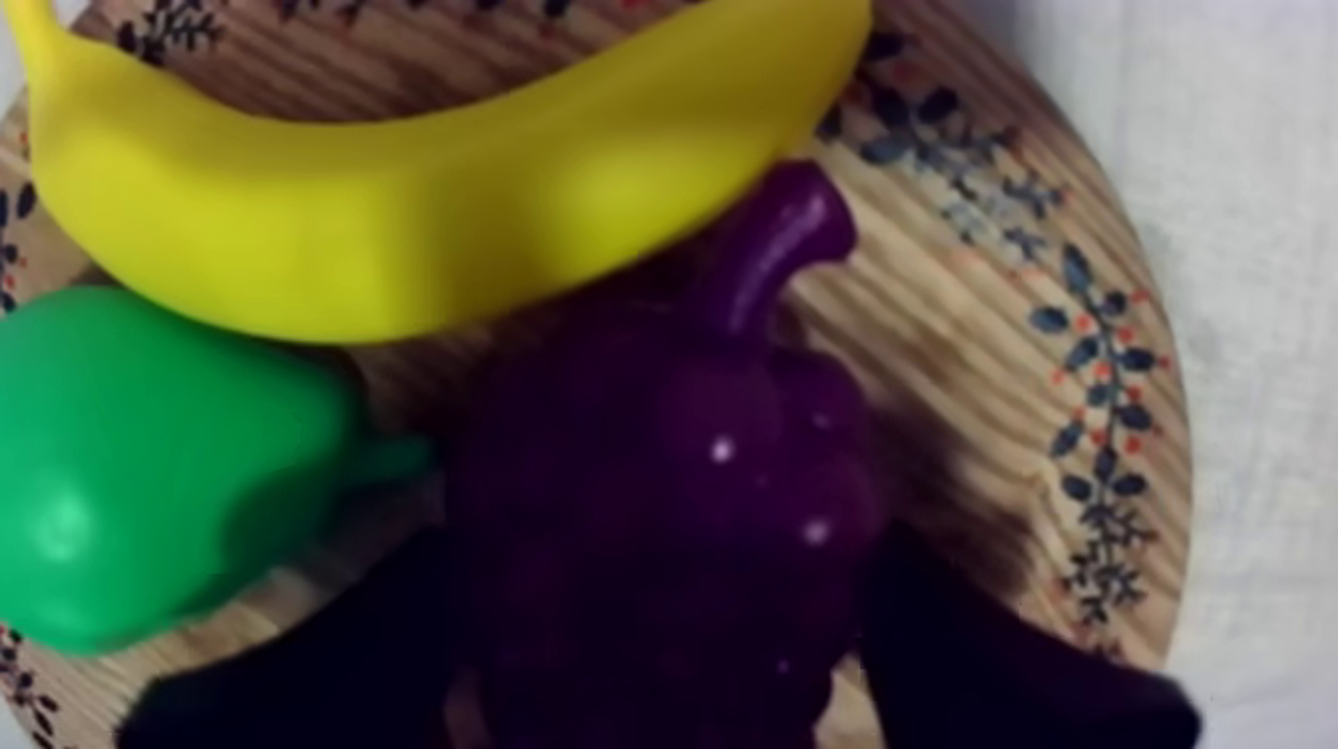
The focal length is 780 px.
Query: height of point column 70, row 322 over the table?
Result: 3.6cm
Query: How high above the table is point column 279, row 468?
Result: 2.4cm
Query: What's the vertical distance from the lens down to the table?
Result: 12.9cm
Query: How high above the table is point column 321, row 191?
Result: 3.3cm
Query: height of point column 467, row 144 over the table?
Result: 3.2cm
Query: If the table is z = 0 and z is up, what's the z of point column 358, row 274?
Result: 3.4cm
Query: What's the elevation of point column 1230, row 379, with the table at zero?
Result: 0.0cm
